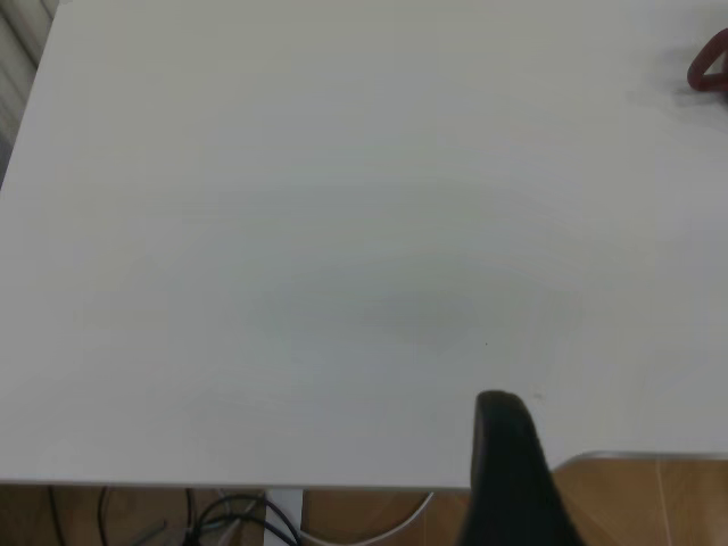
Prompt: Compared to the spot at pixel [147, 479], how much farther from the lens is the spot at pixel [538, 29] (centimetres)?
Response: 15.4 centimeters

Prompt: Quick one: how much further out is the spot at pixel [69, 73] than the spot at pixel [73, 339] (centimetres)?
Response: 11.1 centimeters

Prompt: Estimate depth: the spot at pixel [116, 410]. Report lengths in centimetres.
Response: 46.8 centimeters

